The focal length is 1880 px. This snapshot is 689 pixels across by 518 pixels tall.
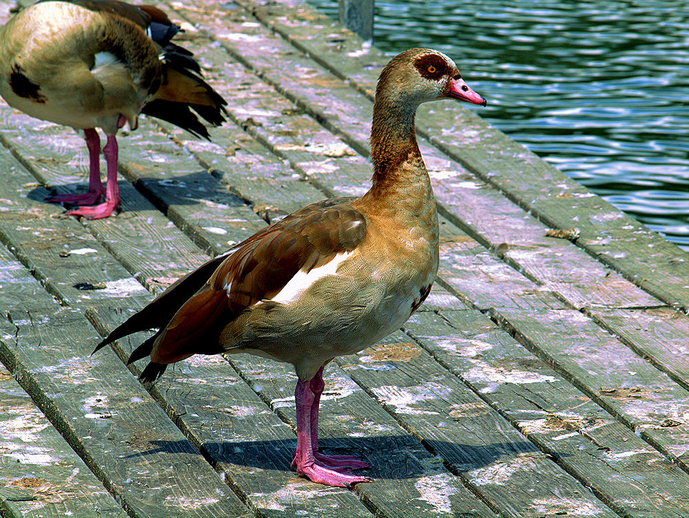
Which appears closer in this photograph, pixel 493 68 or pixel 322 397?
pixel 322 397

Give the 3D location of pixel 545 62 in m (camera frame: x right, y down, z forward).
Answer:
(2.26, -2.21, 21.14)

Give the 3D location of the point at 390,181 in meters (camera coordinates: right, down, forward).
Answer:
(0.17, -0.29, 6.87)

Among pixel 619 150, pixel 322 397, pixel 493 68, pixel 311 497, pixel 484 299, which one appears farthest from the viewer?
pixel 493 68

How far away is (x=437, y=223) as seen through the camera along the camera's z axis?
22.8ft

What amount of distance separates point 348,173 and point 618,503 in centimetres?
582

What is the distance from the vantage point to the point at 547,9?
24906 mm

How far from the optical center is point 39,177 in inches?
457

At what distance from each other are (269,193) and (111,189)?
3.46 feet

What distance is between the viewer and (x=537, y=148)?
1717 centimetres

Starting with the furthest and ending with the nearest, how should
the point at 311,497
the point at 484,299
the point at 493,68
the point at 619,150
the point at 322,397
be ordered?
the point at 493,68
the point at 619,150
the point at 484,299
the point at 322,397
the point at 311,497

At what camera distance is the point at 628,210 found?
1495cm

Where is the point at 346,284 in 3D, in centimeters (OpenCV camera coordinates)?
(1, 9, 629)

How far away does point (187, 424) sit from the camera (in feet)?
23.1

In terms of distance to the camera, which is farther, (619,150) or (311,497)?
(619,150)

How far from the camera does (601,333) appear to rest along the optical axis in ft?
28.0

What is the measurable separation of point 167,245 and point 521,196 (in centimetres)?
239

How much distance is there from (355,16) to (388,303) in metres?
11.7

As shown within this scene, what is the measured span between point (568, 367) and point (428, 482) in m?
1.61

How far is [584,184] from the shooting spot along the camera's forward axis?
15.8 meters

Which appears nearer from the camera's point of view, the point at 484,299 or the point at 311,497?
the point at 311,497

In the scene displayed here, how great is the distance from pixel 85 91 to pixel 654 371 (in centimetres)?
414

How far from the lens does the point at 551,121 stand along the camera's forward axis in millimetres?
18391
